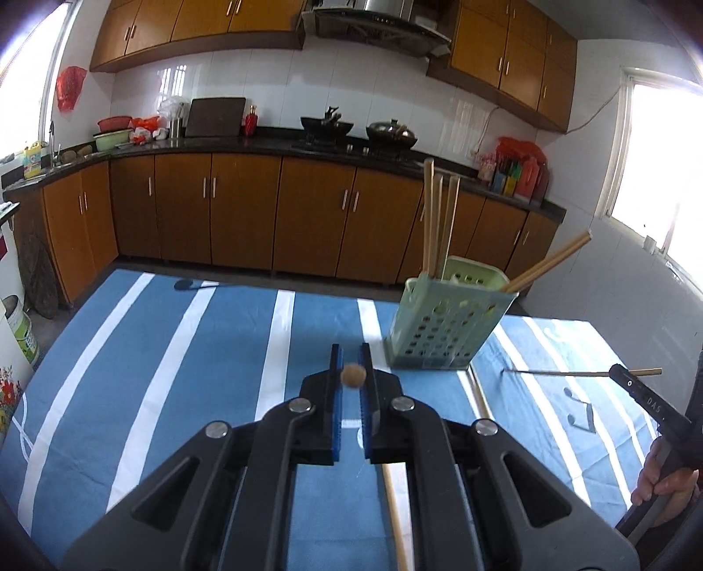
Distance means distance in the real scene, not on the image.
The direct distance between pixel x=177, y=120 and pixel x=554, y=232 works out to 2.9 m.
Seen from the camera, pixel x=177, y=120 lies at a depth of 1.4 m.
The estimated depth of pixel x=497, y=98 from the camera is 1.4 m.
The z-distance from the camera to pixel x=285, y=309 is 0.4 m.
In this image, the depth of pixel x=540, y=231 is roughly 1.6 m.
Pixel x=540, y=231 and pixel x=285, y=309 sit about 1.9 m from each other.
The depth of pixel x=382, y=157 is 1.4 m.
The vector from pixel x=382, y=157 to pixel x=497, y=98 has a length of 1.1 m.
